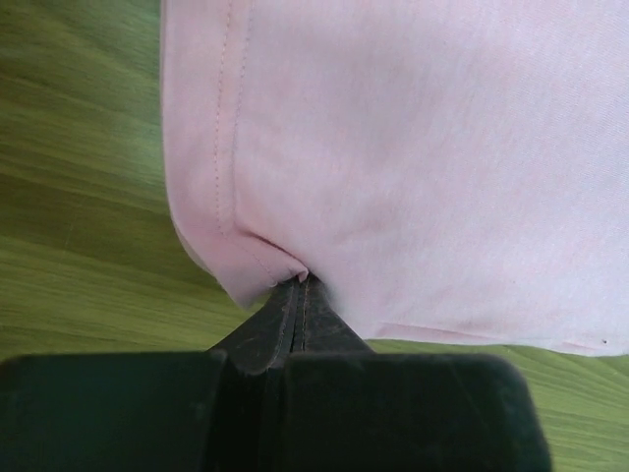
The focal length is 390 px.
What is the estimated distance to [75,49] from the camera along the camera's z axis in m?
0.108

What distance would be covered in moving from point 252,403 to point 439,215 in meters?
0.112

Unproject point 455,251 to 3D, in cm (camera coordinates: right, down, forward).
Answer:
(5.4, 0.4, 14.9)

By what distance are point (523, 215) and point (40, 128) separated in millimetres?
167

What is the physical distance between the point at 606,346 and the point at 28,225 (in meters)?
0.249

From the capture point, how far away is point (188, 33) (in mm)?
108

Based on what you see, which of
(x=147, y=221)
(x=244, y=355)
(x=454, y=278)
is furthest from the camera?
(x=454, y=278)

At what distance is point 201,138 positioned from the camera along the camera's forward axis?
12.1 centimetres

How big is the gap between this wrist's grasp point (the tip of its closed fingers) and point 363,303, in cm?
2.7

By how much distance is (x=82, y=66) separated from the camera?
0.360 feet

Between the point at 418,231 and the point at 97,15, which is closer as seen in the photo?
the point at 97,15

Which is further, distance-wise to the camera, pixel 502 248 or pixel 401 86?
pixel 502 248

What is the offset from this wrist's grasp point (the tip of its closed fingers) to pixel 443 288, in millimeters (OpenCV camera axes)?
(57, 3, 7)

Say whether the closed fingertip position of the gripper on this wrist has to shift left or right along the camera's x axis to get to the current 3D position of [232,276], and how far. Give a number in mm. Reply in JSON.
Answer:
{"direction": "left", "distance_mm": 26}

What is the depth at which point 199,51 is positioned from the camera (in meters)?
0.110

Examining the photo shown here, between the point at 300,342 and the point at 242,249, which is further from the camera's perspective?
the point at 242,249

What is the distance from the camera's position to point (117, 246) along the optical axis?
137 millimetres

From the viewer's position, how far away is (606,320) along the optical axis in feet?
0.568

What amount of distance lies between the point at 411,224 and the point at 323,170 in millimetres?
39

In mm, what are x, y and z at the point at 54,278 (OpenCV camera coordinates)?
(-97, 14, 140)

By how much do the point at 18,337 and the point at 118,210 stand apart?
0.237 feet

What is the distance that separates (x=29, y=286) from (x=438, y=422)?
0.160 metres

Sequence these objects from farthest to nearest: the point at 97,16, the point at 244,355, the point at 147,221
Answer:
the point at 147,221 > the point at 97,16 > the point at 244,355

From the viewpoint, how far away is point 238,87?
0.116 metres

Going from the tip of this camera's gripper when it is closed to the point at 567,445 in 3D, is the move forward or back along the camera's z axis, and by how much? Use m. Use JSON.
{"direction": "forward", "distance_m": 0.074}

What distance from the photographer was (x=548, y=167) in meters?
0.137

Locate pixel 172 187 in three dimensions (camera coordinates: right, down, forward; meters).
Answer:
(-0.048, -0.018, 0.127)
